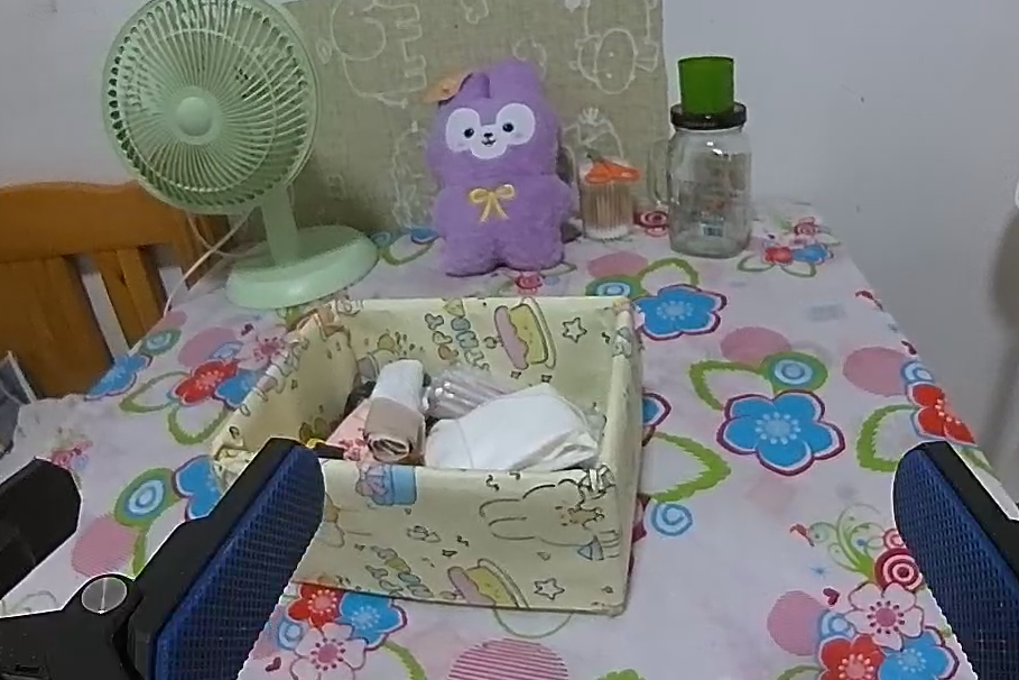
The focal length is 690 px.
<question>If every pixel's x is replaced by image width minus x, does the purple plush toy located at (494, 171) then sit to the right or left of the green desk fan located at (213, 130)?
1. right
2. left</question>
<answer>2. left</answer>
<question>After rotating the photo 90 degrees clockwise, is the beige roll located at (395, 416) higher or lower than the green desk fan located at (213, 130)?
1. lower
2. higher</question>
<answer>1. lower</answer>
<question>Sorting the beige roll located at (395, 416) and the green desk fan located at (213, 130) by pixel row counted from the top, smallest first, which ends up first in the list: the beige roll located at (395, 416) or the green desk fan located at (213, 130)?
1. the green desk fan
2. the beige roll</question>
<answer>1. the green desk fan</answer>
